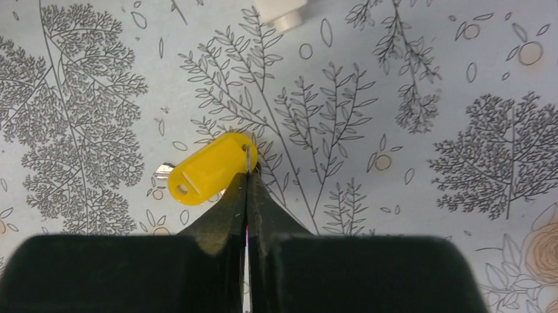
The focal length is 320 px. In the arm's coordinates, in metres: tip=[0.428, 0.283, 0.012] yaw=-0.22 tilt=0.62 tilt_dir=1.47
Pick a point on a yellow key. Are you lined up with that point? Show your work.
Yellow key: at (201, 176)
Going straight down, the gripper lands at: (248, 174)
Offset right in the picture: about -0.019 m
Offset up in the picture: about 0.005 m
Picture right, in the arm's axes = (cos(yaw), sin(yaw)) = (cos(-0.22), sin(-0.22)) = (0.976, -0.218)
Picture up, in the arm's axes = (-sin(yaw), cos(yaw)) = (0.218, 0.976)
Move = offset right * picture right + offset up * picture up = -0.019 * (0.976, -0.218) + 0.005 * (0.218, 0.976) = (-0.017, 0.009) m
Goal = tip + move = (0.428, 0.283) + (-0.017, 0.009) = (0.411, 0.292) m
Length of the move = sqrt((-0.017)^2 + 0.009^2) = 0.019 m
Lined up (within 0.02 m)? 0.019 < 0.02, so yes
